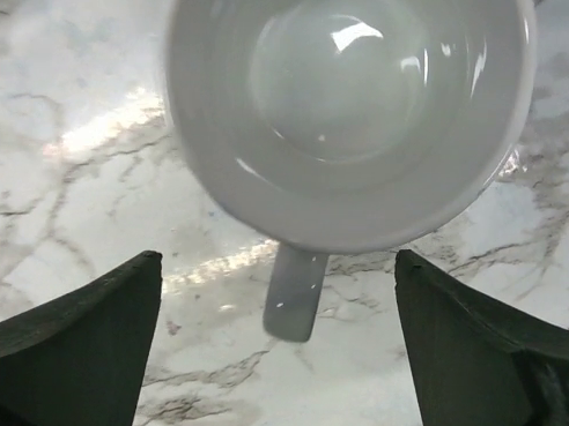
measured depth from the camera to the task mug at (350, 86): 187 millimetres
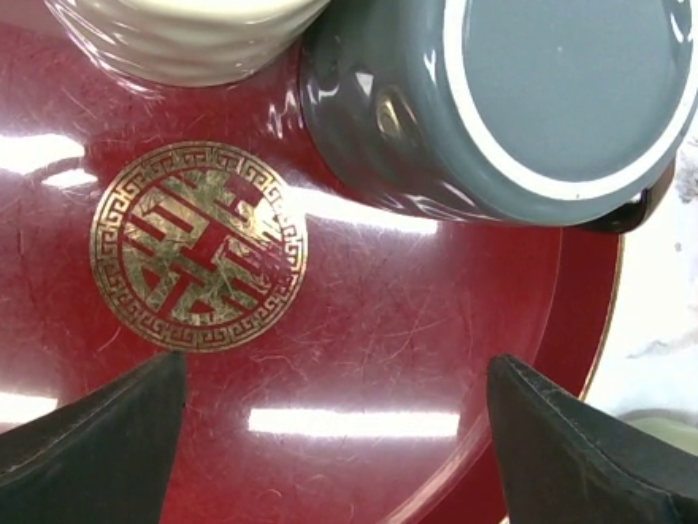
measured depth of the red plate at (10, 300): 193 millimetres
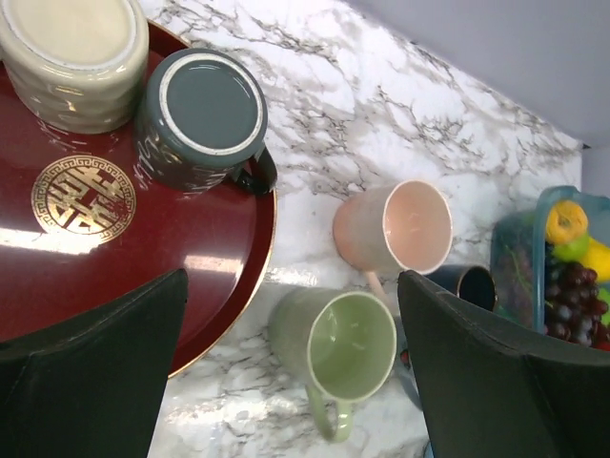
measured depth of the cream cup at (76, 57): 216 millimetres
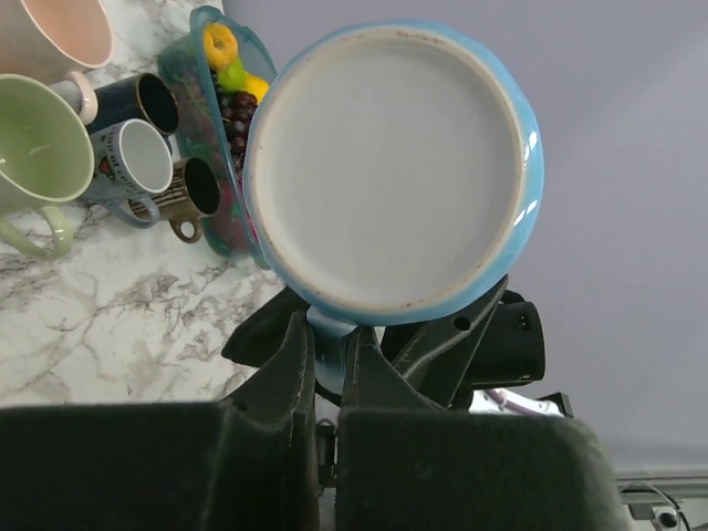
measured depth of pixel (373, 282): 115 millimetres
